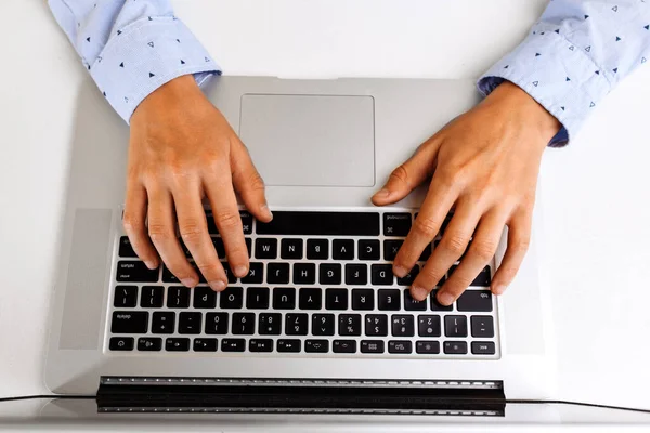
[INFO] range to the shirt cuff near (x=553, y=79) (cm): 62
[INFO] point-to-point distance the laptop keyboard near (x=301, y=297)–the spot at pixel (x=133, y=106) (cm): 19
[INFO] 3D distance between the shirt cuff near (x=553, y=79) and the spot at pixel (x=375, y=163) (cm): 15
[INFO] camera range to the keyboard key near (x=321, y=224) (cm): 60
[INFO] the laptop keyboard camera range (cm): 58
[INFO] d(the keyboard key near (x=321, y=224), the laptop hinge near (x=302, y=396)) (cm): 12
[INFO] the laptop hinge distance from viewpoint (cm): 57
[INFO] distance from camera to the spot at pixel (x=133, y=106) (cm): 62
